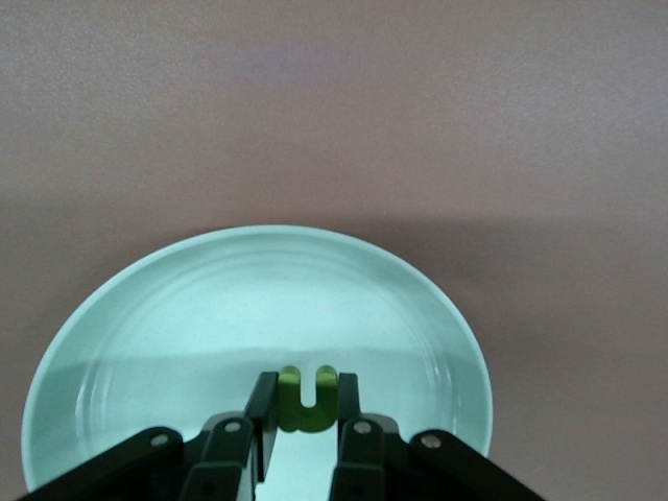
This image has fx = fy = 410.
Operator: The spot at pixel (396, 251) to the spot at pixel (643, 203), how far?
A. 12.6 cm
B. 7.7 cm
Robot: A
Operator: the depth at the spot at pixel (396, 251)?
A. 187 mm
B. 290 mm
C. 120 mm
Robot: A
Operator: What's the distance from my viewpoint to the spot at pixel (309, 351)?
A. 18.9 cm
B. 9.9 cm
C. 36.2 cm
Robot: A
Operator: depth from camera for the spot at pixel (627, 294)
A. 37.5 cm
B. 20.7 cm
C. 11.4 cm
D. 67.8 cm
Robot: B
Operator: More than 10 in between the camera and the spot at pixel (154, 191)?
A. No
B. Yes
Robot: A
